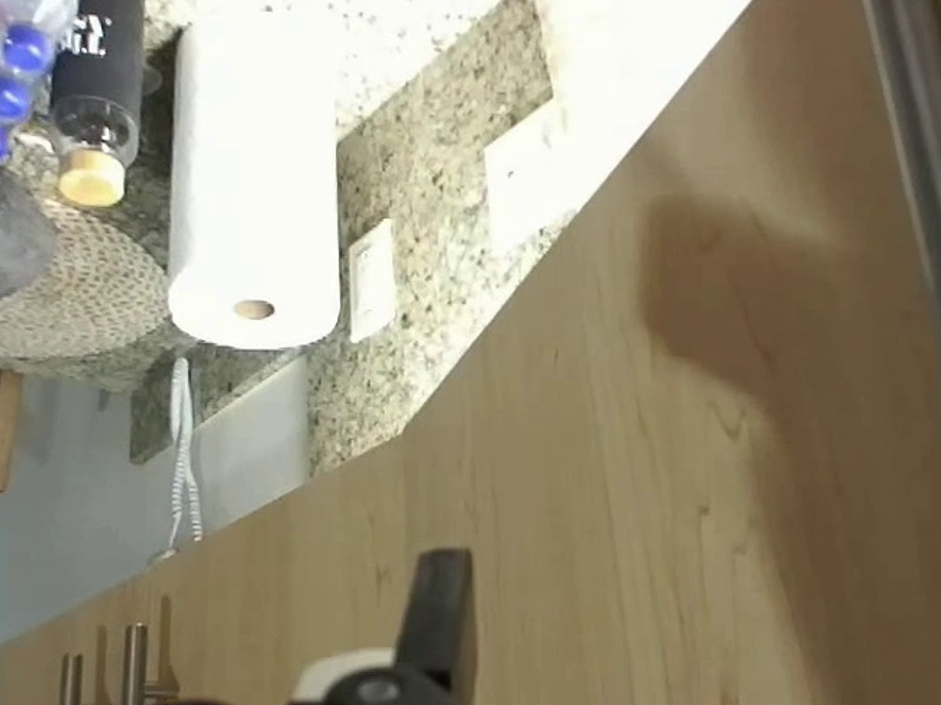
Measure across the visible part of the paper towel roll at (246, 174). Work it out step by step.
Actual size ≈ 15.0 cm
Opposite edges: (172, 174), (335, 174)
Size in the image = 335 - 172 = 163 px
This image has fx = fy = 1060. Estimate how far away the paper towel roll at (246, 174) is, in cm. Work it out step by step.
Depth = focal length × actual size / size in the image = 1060 × 15.0 / 163 = 97.5 cm
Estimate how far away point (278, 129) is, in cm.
101.3
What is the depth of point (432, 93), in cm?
110.7
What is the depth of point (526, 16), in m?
1.010
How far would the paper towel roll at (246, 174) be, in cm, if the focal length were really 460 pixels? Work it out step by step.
Depth = focal length × actual size / size in the image = 460 × 15.0 / 163 = 42.3 cm
